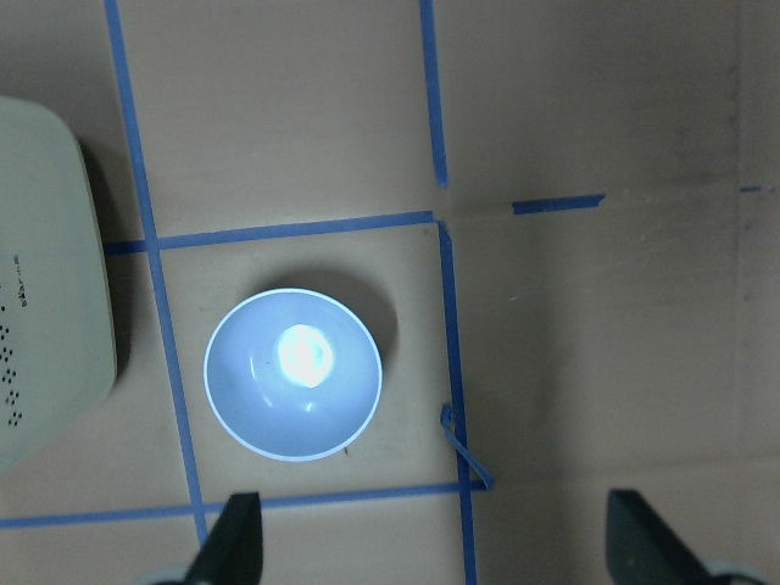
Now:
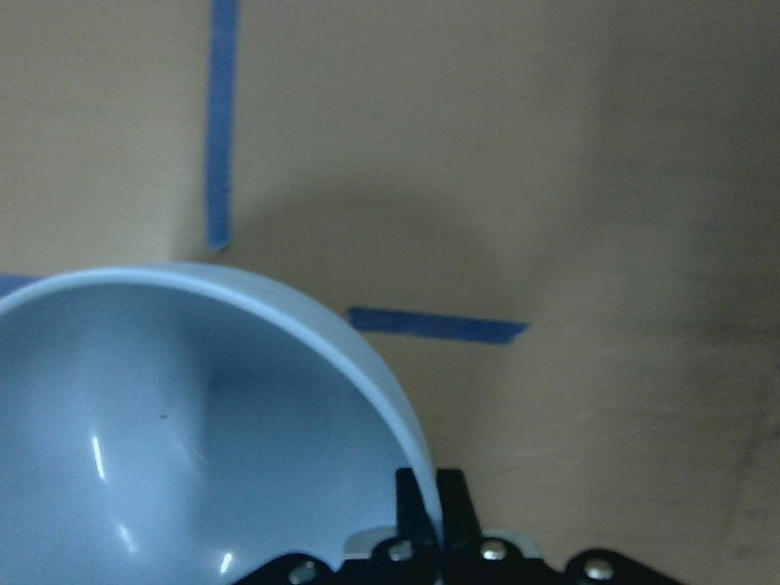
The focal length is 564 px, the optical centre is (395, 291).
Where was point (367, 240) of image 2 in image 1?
[517, 167]
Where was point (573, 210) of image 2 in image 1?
[616, 131]
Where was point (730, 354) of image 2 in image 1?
[712, 188]
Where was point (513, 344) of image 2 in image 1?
[599, 205]
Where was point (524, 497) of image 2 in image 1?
[622, 290]
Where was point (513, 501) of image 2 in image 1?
[616, 293]
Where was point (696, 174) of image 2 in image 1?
[673, 102]
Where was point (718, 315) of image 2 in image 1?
[700, 169]
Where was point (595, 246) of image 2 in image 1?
[631, 147]
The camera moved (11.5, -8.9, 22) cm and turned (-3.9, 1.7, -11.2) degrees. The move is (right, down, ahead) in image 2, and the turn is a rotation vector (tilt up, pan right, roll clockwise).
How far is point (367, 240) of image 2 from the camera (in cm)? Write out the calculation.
Match in image 1: (517, 167)
Lens distortion: small
Corrected for the turn = (517, 167) rotated by (3.9, -1.7, 11.2) degrees = (527, 152)
Parallax in x = 527 − 367 = 160 px
Pixels from centre = 527 − 395 = 132 px
Depth = (focal length × move right − pixels from centre × move ahead) / parallax = (564 × 11.5 − 132 × 22) / 160 = (6486 − 2904) / 160 = 3582 / 160 = 22.4 cm
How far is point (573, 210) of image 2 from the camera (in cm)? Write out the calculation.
Match in image 1: (616, 131)
Lens distortion: small
Corrected for the turn = (616, 131) rotated by (3.9, -1.7, 11.2) degrees = (632, 136)
Parallax in y = 136 − 210 = -74 px
Pixels from centre = 136 − 291 = -155 px
Depth = (focal length × move down − pixels from centre × move ahead) / parallax = (564 × (-8.9) − (-155) × 22) / (-74) = (-5019.6 − (-3410)) / (-74) = -1609.6 / (-74) = 21.8 cm
